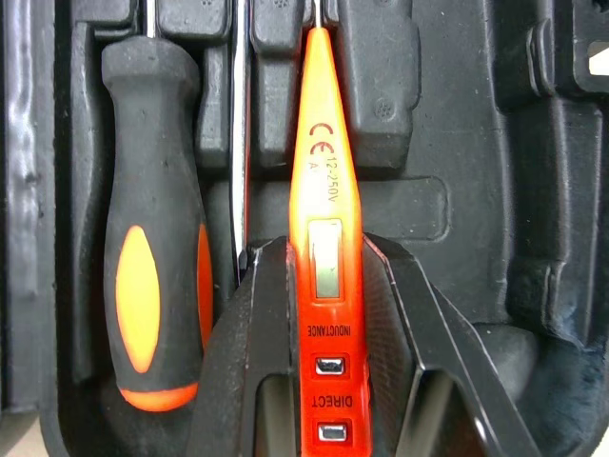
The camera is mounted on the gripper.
**Question:** How far is point column 88, row 202 from where the picture was taken? Give it in inches.
**Answer:** 3.4 inches

**Question:** How far is point column 140, row 46 from where the picture was taken? Give it in inches.
**Answer:** 3.3 inches

**Question:** How far is the black-and-orange screwdriver at column 153, row 238 from where the picture was taken? Give it in inches.
**Answer:** 3.1 inches

**Question:** How far is the orange tester pen at column 323, row 143 from where the picture was taken? Give it in inches.
**Answer:** 3.7 inches

**Question:** How far is the thin steel shaft at column 240, row 143 from where the picture was taken? Give it in inches.
**Answer:** 3.6 inches

**Question:** How far is point column 258, row 280 from where the picture was taken? Give it in inches.
**Answer:** 2.9 inches

**Question:** Could you check if point column 160, row 348 is closer to the camera than 1 inch? Answer yes or no.
**Answer:** no

